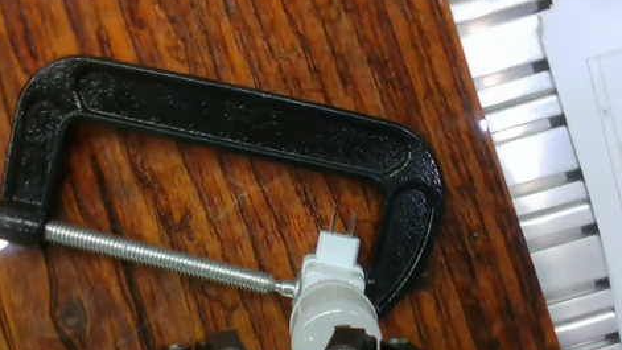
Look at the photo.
[INFO] camera-to-point (108,38) distance (metres): 0.407
[INFO] distance between point (196,165) and point (217,95) (metres): 0.052
[INFO] camera range to point (266,263) (metres): 0.417
[INFO] camera depth of point (196,165) (metres): 0.412
[INFO] range point (231,221) to point (424,19) (metres): 0.191
[INFO] depth reading for point (217,95) (metres): 0.398
[INFO] estimated 3D distance, point (266,263) to point (575,315) (metres): 0.218
